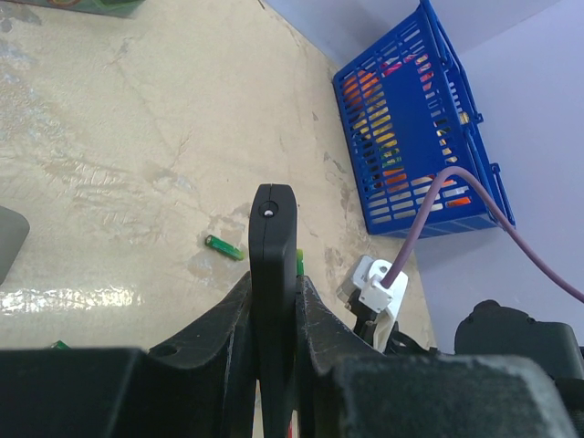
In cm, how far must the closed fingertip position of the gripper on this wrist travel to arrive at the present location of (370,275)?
13.7

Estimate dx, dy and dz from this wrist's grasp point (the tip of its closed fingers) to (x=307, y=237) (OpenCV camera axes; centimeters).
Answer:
(2.0, -0.3, 32.5)

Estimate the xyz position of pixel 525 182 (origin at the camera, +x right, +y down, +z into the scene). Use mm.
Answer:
(468, -82, 724)

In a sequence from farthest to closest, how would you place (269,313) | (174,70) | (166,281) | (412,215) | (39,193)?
(412,215)
(174,70)
(166,281)
(39,193)
(269,313)

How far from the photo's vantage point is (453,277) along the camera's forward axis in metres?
0.777

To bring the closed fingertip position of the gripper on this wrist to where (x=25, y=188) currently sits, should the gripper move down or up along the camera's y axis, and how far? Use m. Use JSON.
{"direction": "up", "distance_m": 0.046}

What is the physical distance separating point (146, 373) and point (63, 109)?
28.8 cm

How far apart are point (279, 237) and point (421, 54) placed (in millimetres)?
593

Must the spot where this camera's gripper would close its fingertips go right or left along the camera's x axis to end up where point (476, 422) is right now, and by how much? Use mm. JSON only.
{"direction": "right", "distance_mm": 23}

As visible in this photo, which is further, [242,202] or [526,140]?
[526,140]

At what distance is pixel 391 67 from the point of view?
0.615 m

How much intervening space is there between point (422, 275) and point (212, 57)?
2.103 feet

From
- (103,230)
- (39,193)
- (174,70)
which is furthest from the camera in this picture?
(174,70)

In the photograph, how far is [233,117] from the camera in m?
0.419

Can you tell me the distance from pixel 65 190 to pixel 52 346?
10.4cm

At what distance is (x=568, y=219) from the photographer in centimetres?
67.0

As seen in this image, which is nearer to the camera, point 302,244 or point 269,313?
point 269,313

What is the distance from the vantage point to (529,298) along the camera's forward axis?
68.7 cm

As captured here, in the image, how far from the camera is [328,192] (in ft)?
1.830

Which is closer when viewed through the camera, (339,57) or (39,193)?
(39,193)

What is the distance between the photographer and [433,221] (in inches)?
21.82

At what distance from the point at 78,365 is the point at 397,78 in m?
0.656

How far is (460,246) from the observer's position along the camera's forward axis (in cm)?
77.8

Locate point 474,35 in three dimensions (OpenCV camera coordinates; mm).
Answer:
(399, -421, 792)

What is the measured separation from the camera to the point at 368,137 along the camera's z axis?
64.0cm

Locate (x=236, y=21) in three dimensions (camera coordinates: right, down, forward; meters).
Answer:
(-0.084, -0.276, 0.486)

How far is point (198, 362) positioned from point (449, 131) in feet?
1.847
